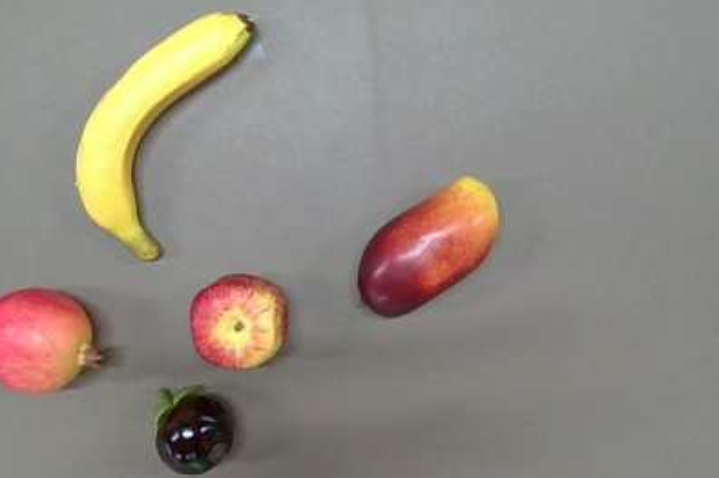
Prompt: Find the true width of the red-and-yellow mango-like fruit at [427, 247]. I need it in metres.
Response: 0.061 metres.

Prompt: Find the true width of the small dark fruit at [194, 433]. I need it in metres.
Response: 0.055 metres.

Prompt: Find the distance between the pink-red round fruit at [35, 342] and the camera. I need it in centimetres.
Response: 49.0 centimetres.

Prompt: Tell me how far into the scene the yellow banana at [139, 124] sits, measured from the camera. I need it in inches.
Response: 19.5 inches.

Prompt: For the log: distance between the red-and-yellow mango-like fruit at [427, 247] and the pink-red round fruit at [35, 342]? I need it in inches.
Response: 11.1 inches.

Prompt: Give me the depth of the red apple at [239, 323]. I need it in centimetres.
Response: 49.5 centimetres.

